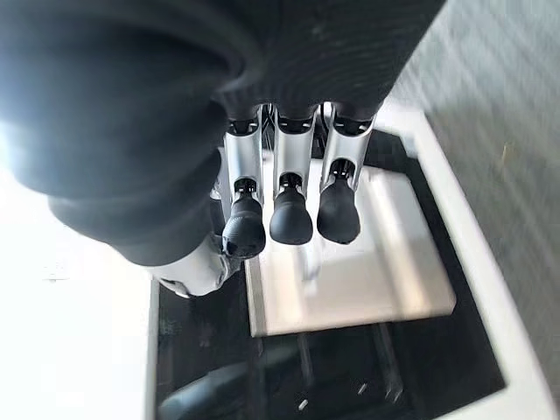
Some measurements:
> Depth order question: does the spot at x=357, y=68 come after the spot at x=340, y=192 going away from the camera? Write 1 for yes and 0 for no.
0
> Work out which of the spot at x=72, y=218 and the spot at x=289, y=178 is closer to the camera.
The spot at x=72, y=218.
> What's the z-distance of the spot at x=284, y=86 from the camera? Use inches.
2.8 inches.
